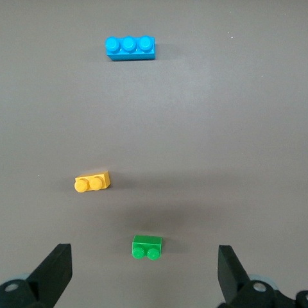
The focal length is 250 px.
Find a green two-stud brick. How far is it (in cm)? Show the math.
Location: (147, 248)
Edge pixels: (131, 246), (161, 248)
Size in pixels = √((161 - 131)² + (248 - 246)²) = 30 px
Physical size ≈ 6.5 cm
Distance from the camera = focal length · physical size / size in pixels = 250 · 6.5 / 30 = 54.2 cm
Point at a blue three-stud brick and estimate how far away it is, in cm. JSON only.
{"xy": [131, 47], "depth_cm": 47.6}
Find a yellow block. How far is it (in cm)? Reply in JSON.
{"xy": [92, 182], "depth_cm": 50.8}
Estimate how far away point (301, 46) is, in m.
0.511
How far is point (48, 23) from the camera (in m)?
0.515
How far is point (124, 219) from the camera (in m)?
0.566
